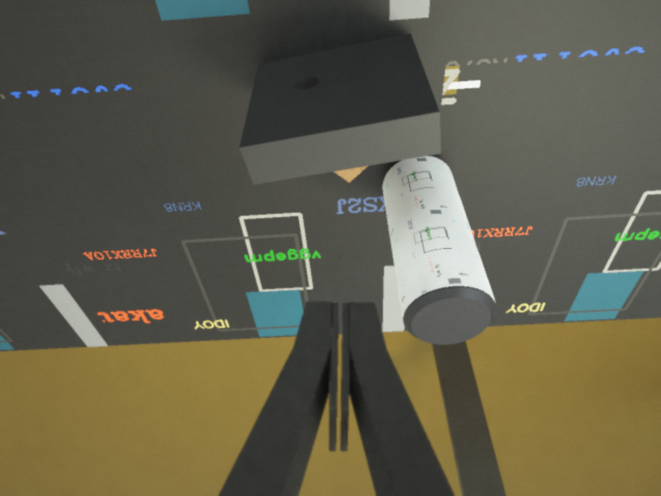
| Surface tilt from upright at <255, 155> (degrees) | 90 |
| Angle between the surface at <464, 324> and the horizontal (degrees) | 0 |
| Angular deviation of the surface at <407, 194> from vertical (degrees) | 0 |
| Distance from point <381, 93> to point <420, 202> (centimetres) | 8.8 |
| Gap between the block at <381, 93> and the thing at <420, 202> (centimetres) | 6.2 |
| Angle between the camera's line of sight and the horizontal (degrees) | 45 |
